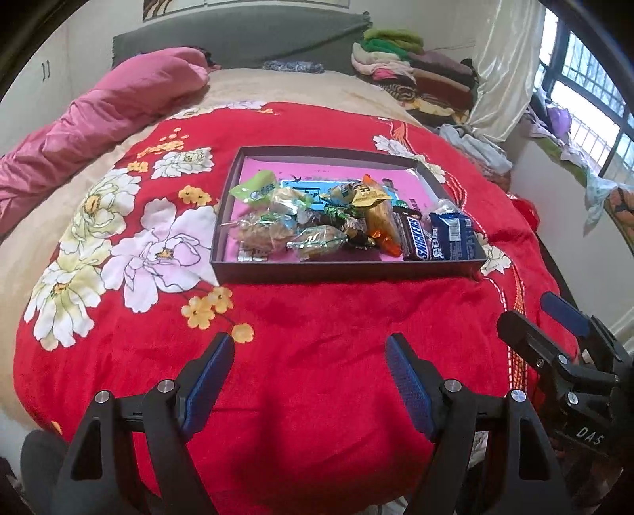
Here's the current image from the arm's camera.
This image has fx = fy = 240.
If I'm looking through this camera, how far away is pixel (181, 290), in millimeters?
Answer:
It's about 189 mm away.
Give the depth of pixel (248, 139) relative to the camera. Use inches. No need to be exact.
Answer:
Around 16 in.
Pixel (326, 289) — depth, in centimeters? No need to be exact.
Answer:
Roughly 22 cm from the viewpoint.
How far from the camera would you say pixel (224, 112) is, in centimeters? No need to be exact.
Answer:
Pixel (224, 112) sits about 49 cm away.
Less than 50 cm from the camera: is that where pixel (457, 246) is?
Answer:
yes
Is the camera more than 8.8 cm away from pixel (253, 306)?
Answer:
yes
